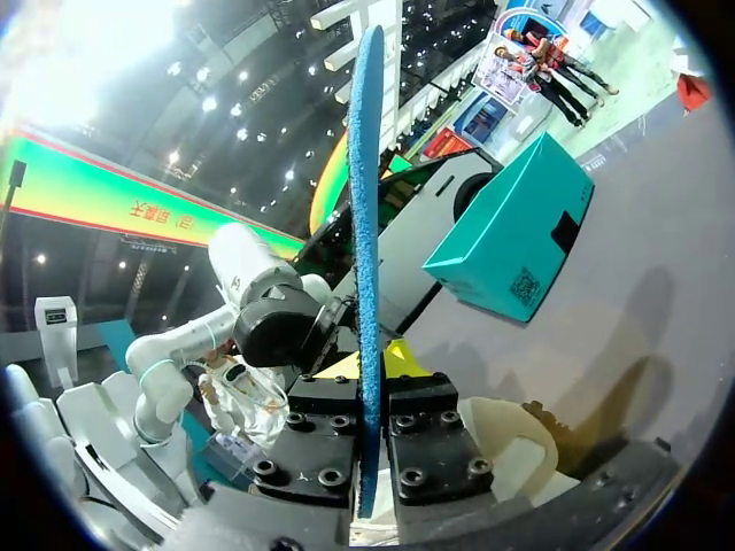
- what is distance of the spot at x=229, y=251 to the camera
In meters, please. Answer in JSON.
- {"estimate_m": 0.304}
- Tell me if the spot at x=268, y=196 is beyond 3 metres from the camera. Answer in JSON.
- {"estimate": true}
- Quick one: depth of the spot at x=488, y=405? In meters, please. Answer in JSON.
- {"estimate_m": 0.113}
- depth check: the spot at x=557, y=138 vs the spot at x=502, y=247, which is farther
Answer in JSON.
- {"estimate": "spot at x=557, y=138"}
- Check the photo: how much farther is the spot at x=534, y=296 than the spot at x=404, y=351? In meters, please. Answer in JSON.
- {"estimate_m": 0.095}
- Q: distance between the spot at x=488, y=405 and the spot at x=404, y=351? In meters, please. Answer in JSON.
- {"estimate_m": 0.092}
